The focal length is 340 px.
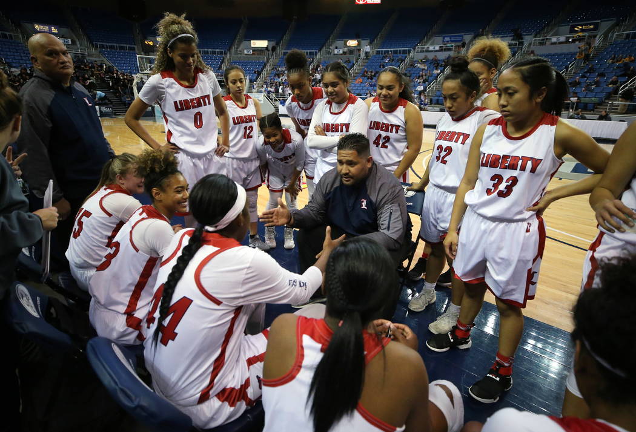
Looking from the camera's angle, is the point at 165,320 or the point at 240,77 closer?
the point at 165,320

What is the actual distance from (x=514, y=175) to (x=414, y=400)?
135 centimetres

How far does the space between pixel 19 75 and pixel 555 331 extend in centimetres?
2373

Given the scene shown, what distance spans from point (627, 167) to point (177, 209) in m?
2.44

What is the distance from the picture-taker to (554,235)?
478 centimetres

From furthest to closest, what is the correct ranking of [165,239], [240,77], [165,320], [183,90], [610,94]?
[610,94] → [240,77] → [183,90] → [165,239] → [165,320]

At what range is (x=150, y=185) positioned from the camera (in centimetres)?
225

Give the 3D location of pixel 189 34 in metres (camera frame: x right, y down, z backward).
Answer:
(-1.03, -1.46, -2.77)

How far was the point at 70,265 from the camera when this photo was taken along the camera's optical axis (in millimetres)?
2340

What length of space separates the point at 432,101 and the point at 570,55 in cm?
784

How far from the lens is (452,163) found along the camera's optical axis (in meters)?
2.70

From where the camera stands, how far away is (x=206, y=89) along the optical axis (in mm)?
3100

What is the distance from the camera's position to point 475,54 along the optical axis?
3346 millimetres

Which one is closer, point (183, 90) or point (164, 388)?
point (164, 388)

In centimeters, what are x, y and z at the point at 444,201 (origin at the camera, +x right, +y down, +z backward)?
(101, -11, -277)

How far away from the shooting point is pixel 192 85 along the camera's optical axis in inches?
118

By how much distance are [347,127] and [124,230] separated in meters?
2.02

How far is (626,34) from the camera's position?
56.7 ft

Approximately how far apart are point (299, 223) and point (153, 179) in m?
1.01

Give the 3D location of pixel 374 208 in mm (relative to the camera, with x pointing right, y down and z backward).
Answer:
(383, -52, -2355)

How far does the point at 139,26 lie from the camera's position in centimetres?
2798

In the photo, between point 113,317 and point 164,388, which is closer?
point 164,388

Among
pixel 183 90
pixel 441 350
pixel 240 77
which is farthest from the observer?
pixel 240 77
